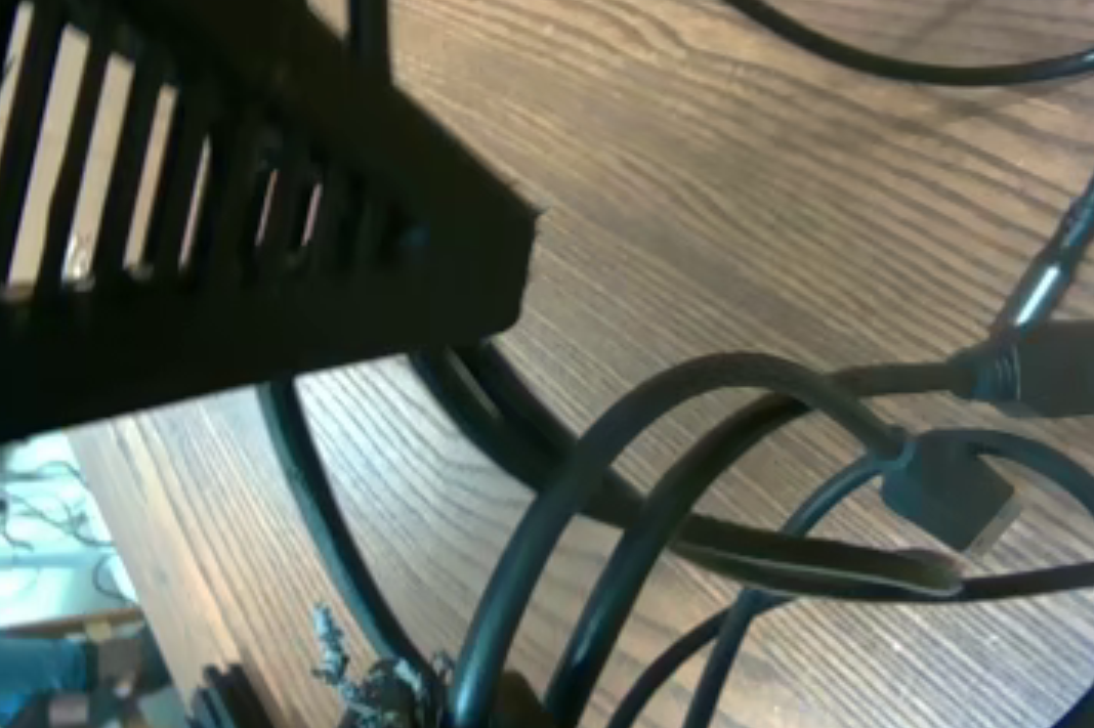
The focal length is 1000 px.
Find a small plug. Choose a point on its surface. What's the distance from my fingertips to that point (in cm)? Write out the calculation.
Where the fingertips would meet: at (469, 716), depth ≈ 9.5 cm
Small plug: at (1055, 370), depth ≈ 21.8 cm
Ahead = object depth - fingertip depth = 21.8 - 9.5 = 12.3 cm
Right of the fingertips ≈ 12.8 cm
Down from the fingertips ≈ -3.0 cm
Total distance = sqrt(ahead^2 + right^2 + down^2) = sqrt(12.3^2 + 12.8^2 + (-3.0)^2) = 18.0 cm
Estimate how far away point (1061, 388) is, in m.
0.22
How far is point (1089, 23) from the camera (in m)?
0.24
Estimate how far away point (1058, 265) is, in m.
0.24
